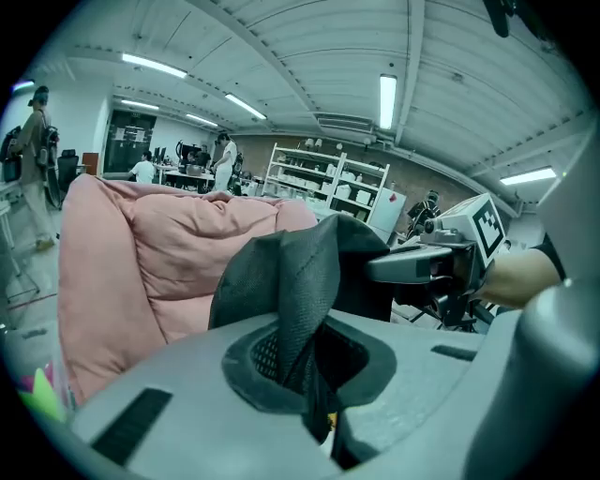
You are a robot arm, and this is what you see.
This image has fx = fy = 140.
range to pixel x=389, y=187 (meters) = 2.947
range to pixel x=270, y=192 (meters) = 3.961
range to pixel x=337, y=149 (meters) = 3.285
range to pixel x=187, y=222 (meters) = 0.236
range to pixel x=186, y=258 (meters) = 0.232
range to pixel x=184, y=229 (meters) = 0.233
